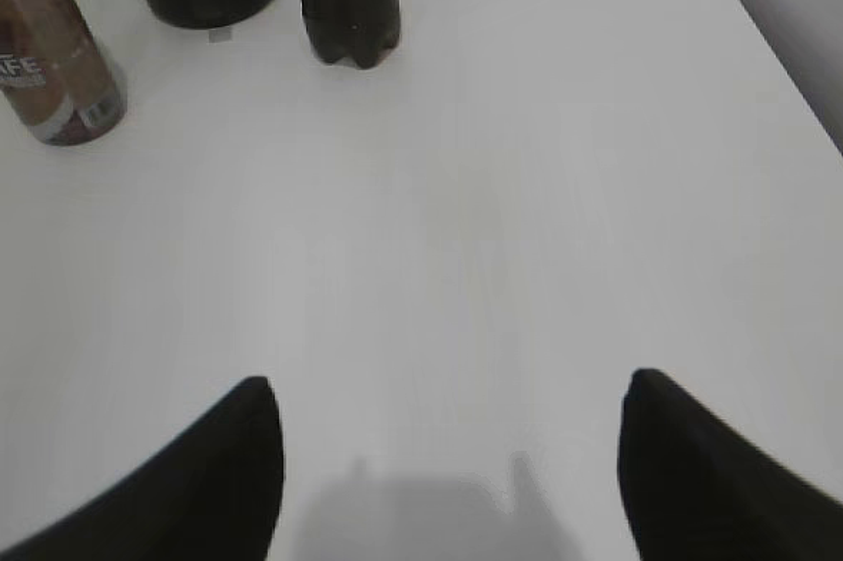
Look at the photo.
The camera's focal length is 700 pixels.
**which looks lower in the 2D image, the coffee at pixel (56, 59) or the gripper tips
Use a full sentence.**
In the 2D image, the gripper tips appear lower than the coffee at pixel (56, 59).

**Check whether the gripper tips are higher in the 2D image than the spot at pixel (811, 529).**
Yes.

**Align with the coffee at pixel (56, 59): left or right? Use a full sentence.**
Measured against the claw, the coffee at pixel (56, 59) lies left.

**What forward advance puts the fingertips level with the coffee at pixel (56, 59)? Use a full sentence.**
Measured along the approach axis, the fingertips are short of the coffee at pixel (56, 59) by 26.3cm.

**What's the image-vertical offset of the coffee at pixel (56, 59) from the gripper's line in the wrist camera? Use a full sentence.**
In the eye-in-hand camera, the up/down gap between the gripper's aim and the coffee at pixel (56, 59) is 3.0cm up.

